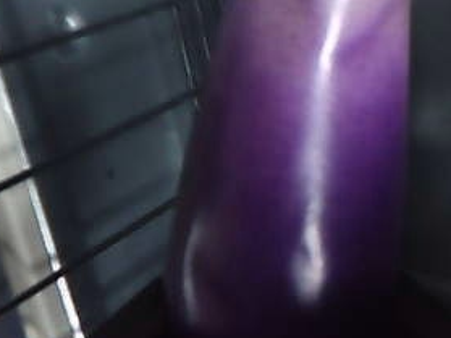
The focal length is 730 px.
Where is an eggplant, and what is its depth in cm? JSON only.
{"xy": [282, 269], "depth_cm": 9.1}
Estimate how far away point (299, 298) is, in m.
0.090
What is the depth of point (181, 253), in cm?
9.7
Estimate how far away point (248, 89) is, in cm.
9.4
